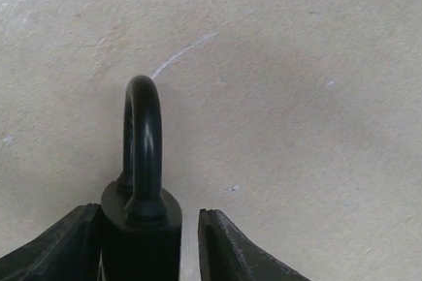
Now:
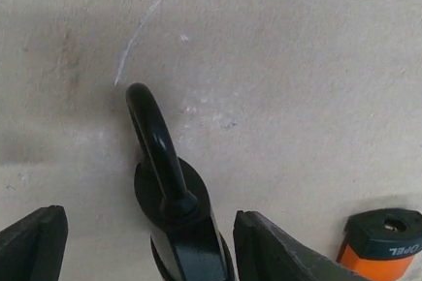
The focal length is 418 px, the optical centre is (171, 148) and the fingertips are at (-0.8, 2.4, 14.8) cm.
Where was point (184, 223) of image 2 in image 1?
[145, 227]
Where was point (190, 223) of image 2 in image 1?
[152, 229]
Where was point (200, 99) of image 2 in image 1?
[211, 146]
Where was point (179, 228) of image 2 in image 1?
[139, 230]
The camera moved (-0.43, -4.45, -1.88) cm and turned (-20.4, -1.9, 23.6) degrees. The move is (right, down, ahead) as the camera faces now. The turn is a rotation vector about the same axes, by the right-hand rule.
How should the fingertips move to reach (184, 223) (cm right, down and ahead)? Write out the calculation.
In image 1: (145, 227)
Lens distortion: small
Corrected for the turn = (145, 227) rotated by (20.4, 1.9, -23.6) degrees = (162, 82)
Shift in y = 82 - 223 = -141 px
Pixels from centre = 82 - 148 = -66 px
Depth = (focal length * move down - pixels from centre * move ahead) / shift = (418 * (-4.45) - (-66) * (-1.88)) / (-141) = (-1860.1 - 124.08) / (-141) = -1984.18 / (-141) = 14.1 cm
Right of the camera = (x - centre x) * depth / focal length = (184 - 171) * 14.1 / 418 = 0.4 cm
Down from the camera = (y - centre y) * depth / focal length = (223 - 148) * 14.1 / 418 = 2.5 cm
Offset = (right, down, depth) - fingertips = (0.4, 2.5, 14.1) - (-0.8, 2.4, 14.8) = (1.2, 0.1, -0.7) cm
Would the fingertips close on that exact spot? yes
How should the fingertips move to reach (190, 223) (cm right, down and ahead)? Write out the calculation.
In image 1: (152, 229)
Lens distortion: small
Corrected for the turn = (152, 229) rotated by (20.4, 1.9, -23.6) degrees = (169, 81)
Shift in y = 81 - 223 = -142 px
Pixels from centre = 81 - 148 = -67 px
Depth = (focal length * move down - pixels from centre * move ahead) / shift = (418 * (-4.45) - (-67) * (-1.88)) / (-142) = (-1860.1 - 125.96) / (-142) = -1986.06 / (-142) = 14.0 cm
Right of the camera = (x - centre x) * depth / focal length = (190 - 171) * 14.0 / 418 = 0.6 cm
Down from the camera = (y - centre y) * depth / focal length = (223 - 148) * 14.0 / 418 = 2.5 cm
Offset = (right, down, depth) - fingertips = (0.6, 2.5, 14.0) - (-0.8, 2.4, 14.8) = (1.4, 0.1, -0.8) cm
Would the fingertips close on that exact spot? yes
